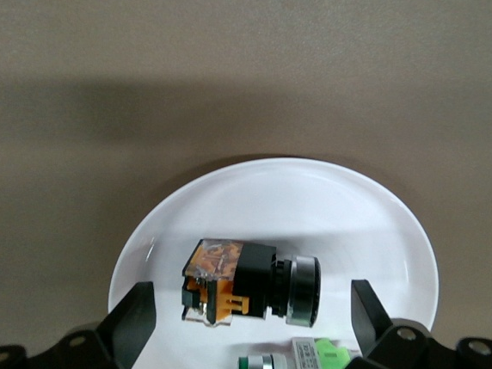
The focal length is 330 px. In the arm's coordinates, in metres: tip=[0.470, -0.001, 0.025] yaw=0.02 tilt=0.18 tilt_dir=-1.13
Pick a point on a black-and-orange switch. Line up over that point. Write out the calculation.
Black-and-orange switch: pixel (247, 281)
Going straight down, the gripper lands at: (252, 286)
Offset right in the picture ≈ -0.002 m
Offset up in the picture ≈ 0.008 m
Picture right, in the arm's axes = (cos(yaw), sin(yaw)) = (cos(0.02), sin(0.02)) = (1.000, 0.020)
Picture up, in the arm's axes = (-sin(yaw), cos(yaw)) = (-0.020, 1.000)
Move = offset right * picture right + offset up * picture up = -0.002 * (1.000, 0.020) + 0.008 * (-0.020, 1.000) = (-0.002, 0.008) m
Target = tip + move = (0.470, -0.001) + (-0.002, 0.008) = (0.468, 0.007) m
Length of the move = sqrt((-0.002)^2 + 0.008^2) = 0.008 m
Lined up before moving (within 0.02 m)? 0.008 < 0.02, so yes
